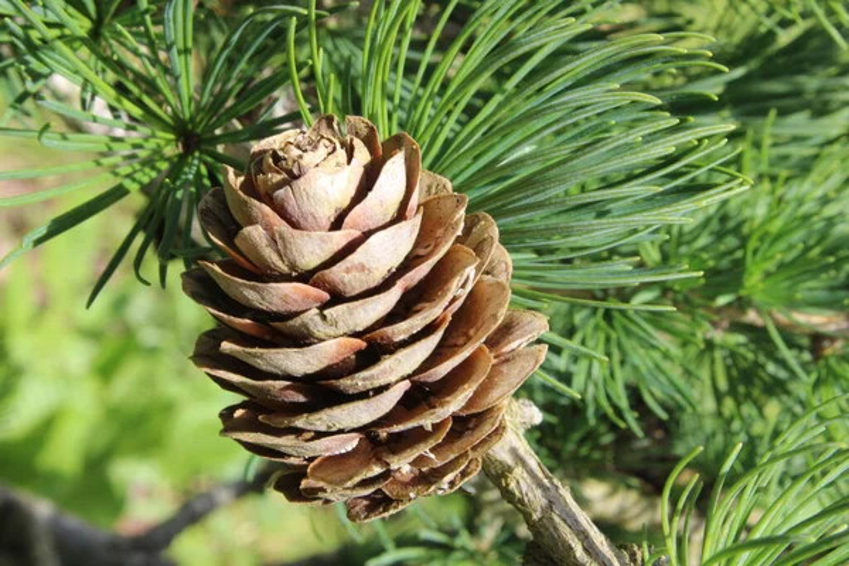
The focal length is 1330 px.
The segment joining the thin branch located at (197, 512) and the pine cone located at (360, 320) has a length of 0.097 m.
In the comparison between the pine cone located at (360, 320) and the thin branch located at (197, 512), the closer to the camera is the pine cone.
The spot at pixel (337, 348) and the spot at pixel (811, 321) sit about 0.058 m from each other.
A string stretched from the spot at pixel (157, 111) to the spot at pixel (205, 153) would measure 0.005 m.
